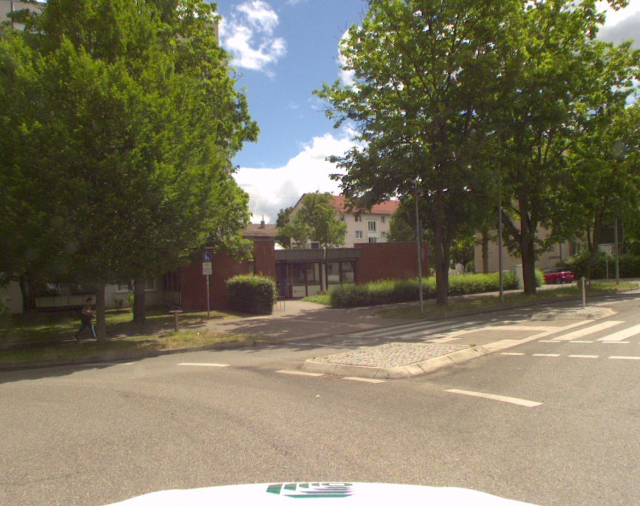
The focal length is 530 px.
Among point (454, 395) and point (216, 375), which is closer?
point (454, 395)

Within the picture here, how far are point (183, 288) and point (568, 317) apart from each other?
765 inches

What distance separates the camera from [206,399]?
7.66 m

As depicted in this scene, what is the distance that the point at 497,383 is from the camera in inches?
303

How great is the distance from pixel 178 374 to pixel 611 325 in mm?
11213

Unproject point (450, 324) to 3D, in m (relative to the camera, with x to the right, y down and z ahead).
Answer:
(4.27, 2.36, 17.57)

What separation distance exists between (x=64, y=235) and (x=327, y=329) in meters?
8.96

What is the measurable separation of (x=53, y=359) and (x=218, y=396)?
8540 mm

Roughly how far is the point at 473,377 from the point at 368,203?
15.5 meters

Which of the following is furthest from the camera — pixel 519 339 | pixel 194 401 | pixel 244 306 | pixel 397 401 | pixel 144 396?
pixel 244 306

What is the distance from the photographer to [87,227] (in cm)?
1366

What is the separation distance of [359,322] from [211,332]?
5.60 meters

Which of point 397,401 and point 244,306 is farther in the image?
point 244,306

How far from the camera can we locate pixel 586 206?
2766 centimetres

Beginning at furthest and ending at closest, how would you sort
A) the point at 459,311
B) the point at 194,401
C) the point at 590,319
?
the point at 459,311
the point at 590,319
the point at 194,401

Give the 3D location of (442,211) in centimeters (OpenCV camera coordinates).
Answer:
(526, -176, 2332)

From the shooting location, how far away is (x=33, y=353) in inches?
630

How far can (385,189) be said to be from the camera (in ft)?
78.0

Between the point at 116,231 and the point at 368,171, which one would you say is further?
the point at 368,171

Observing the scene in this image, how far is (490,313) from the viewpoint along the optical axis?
2141 cm

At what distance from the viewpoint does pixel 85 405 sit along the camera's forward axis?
7.66 meters

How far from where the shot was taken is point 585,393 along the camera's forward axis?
674cm

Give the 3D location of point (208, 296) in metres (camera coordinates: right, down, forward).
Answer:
(-6.25, 2.41, 29.12)
